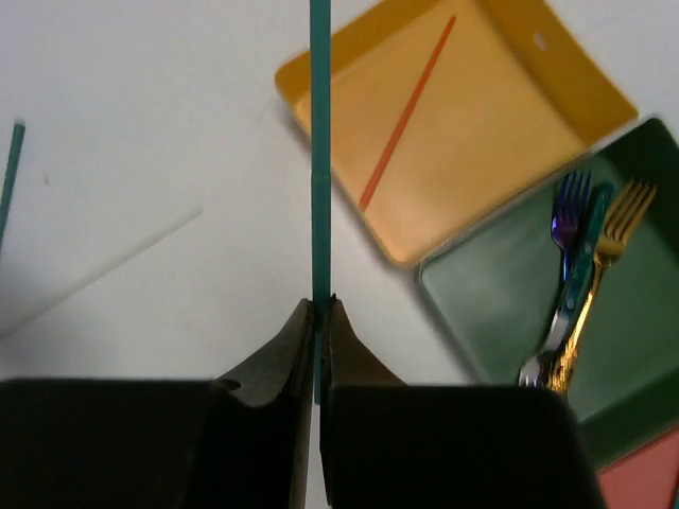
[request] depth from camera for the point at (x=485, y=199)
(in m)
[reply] It's 0.351 metres away.
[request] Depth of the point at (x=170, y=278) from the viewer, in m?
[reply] 0.378 metres or so.
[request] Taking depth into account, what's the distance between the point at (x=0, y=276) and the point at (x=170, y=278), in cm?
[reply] Just about 17.4 centimetres.
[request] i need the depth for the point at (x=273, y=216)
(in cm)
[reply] 37.1 centimetres from the camera.
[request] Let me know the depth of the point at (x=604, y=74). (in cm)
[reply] That's 28.0 centimetres.
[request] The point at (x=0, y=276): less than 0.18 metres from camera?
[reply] no
